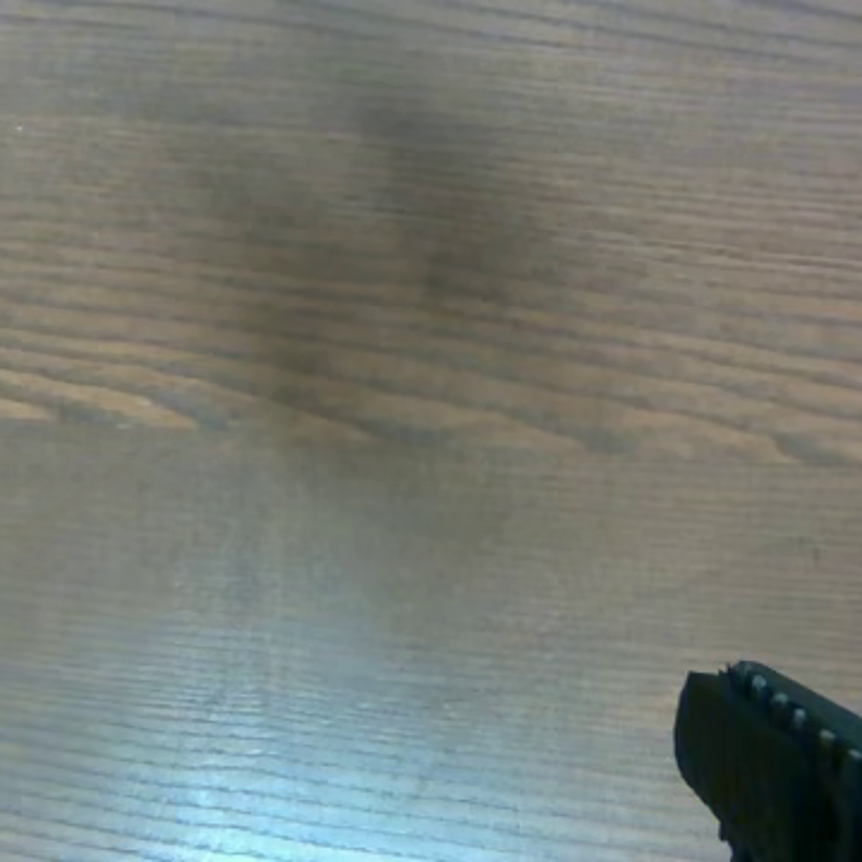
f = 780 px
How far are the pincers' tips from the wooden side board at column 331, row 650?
About 8.6 in
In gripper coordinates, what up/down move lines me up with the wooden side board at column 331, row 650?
Down: 5.6 in
